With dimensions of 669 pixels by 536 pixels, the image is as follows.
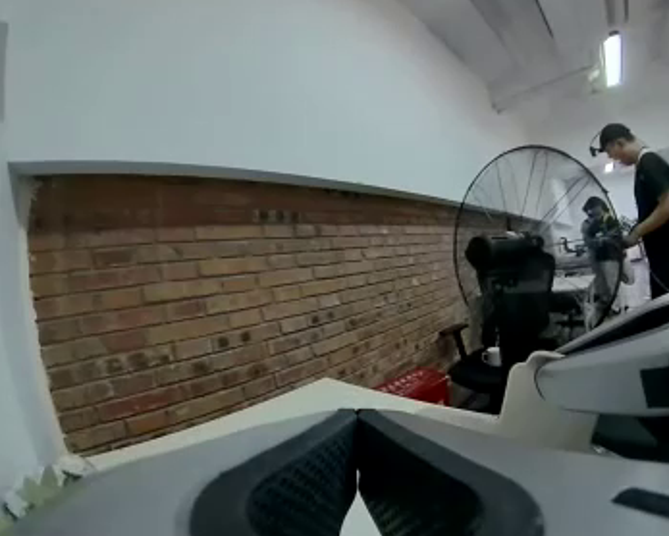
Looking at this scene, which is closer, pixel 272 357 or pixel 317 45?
pixel 272 357

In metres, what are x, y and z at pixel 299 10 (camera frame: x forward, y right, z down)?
(1.118, -0.181, -1.225)

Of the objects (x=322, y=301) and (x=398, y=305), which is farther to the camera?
(x=398, y=305)

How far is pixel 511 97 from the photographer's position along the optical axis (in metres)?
3.103

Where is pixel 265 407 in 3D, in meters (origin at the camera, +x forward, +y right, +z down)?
(0.692, -0.179, 0.355)

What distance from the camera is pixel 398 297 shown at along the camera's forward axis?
149.0 cm

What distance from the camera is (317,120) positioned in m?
1.092

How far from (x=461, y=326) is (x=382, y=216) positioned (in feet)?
2.760

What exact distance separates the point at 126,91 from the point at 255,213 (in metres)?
0.567

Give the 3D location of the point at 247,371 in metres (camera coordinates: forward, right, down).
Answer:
(0.926, -0.291, 0.343)

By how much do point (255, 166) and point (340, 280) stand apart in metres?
0.592

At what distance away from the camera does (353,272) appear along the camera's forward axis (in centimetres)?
131.4

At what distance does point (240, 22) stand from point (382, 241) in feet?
3.833

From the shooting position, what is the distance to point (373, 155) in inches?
51.00

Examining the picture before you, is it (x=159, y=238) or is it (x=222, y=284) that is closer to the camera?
(x=159, y=238)

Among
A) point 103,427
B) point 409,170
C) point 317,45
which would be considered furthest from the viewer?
point 409,170

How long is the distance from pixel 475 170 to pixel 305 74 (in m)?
1.691

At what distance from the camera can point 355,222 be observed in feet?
4.484

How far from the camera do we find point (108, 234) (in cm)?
72.0

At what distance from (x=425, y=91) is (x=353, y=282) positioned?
4.991 feet

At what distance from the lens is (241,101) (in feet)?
2.888

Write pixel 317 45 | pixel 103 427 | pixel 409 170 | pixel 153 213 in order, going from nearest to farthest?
pixel 103 427
pixel 153 213
pixel 317 45
pixel 409 170

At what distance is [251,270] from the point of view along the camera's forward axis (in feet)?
3.266
